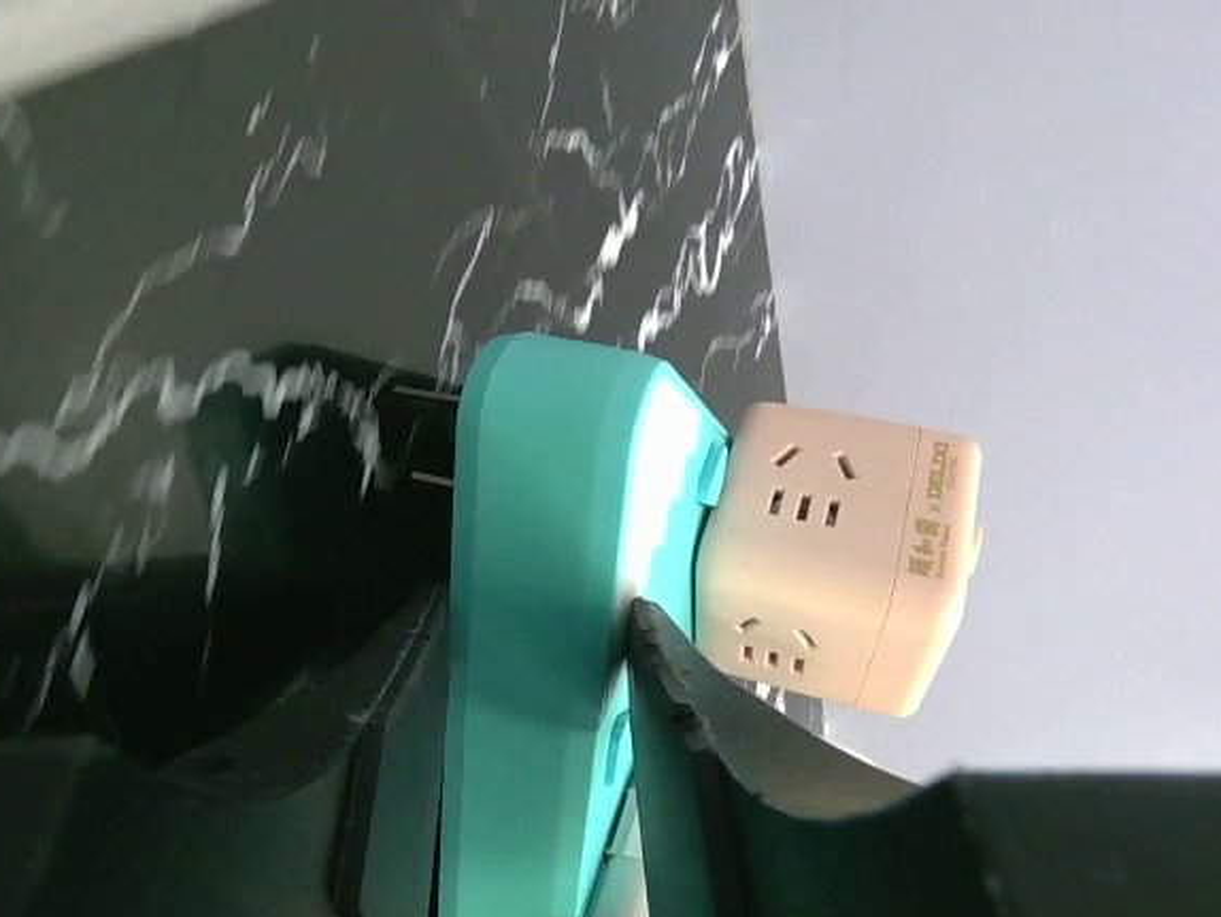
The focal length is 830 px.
Do you know how wide the plug at <839, 543> is? Tell me briefly. 56 millimeters or so.
How far away does the plug at <839, 543> sit from the point where this was shot? Tell me briefly. The depth is 183 millimeters.
